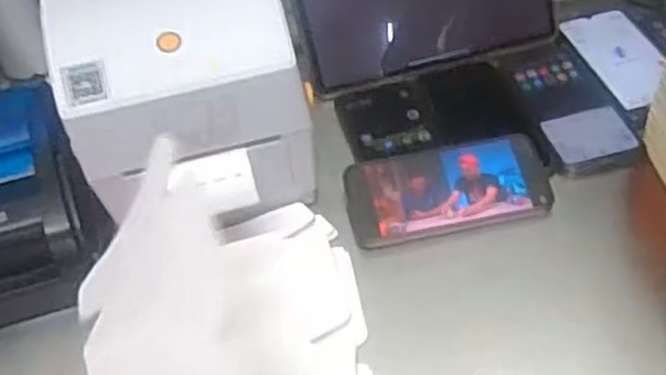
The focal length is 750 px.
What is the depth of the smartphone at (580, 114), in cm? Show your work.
Opposite edges: (557, 37), (619, 167)
Actual span parallel to the image plane ≈ 13.2 cm
Span in the image = √((619 - 557)² + (167 - 37)²) = 144 px
Distance from the camera = focal length · actual span / span in the image = 750 · 13.2 / 144 = 68.8 cm
